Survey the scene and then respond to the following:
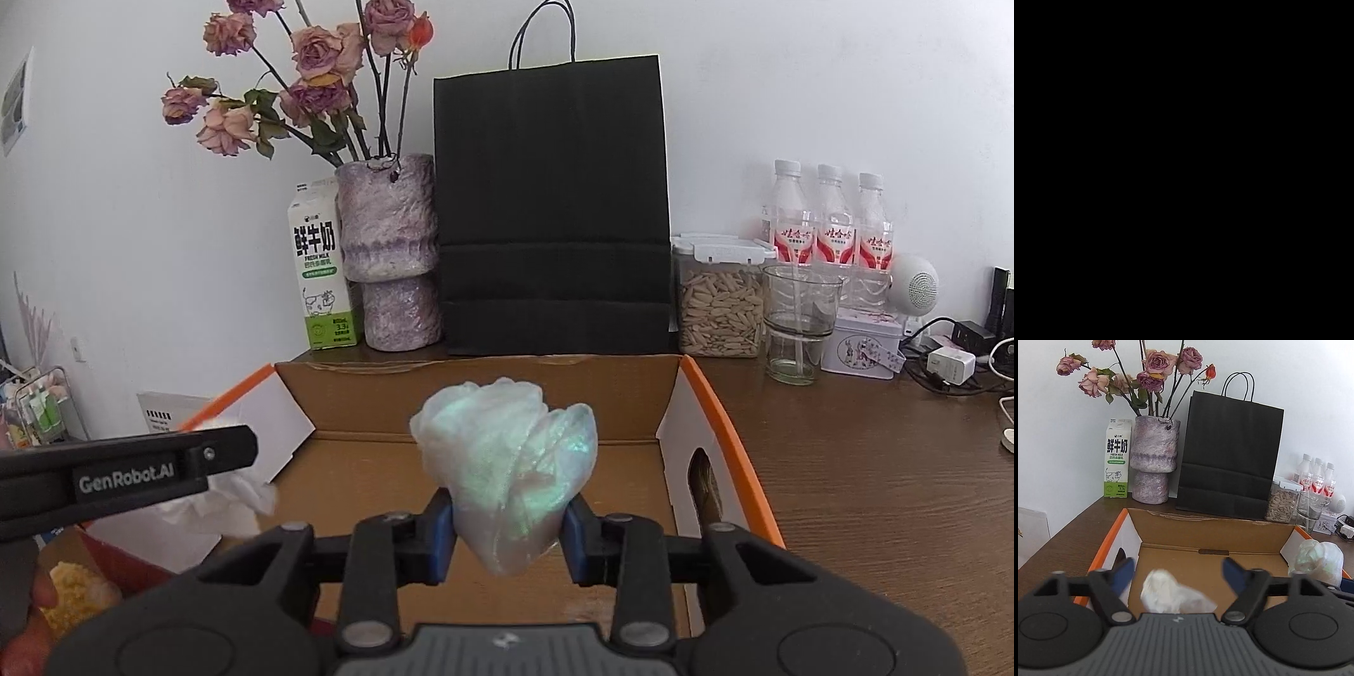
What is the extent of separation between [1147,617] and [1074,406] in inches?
29.05

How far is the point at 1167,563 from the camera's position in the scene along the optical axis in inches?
11.98

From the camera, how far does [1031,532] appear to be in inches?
28.81

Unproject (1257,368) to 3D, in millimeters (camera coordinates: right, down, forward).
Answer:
(239, -458, 479)

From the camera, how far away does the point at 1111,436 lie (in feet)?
1.594

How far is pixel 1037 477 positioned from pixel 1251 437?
82.0 centimetres

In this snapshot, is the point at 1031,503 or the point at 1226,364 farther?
the point at 1031,503

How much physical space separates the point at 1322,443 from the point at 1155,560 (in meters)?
0.683

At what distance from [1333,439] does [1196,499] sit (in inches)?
22.78

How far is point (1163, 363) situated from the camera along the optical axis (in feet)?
1.070

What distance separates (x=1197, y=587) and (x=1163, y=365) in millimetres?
429

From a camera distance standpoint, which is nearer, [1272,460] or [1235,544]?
[1235,544]

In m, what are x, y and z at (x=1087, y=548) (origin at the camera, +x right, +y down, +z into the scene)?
(-0.175, 0.071, 0.306)

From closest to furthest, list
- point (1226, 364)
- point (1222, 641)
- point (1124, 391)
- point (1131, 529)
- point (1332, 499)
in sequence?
point (1222, 641) → point (1131, 529) → point (1124, 391) → point (1226, 364) → point (1332, 499)

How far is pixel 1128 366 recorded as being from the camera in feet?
1.611

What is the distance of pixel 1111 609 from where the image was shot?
60 millimetres

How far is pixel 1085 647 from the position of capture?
38mm

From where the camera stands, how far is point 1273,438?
1.489 feet

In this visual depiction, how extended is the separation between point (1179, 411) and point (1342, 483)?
0.685 metres

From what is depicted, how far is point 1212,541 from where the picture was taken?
1.132 feet

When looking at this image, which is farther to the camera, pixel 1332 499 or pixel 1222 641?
pixel 1332 499

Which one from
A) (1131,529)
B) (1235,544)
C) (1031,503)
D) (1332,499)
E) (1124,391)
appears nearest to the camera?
(1131,529)

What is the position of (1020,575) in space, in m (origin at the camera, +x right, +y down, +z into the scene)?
(-0.251, 0.101, 0.199)
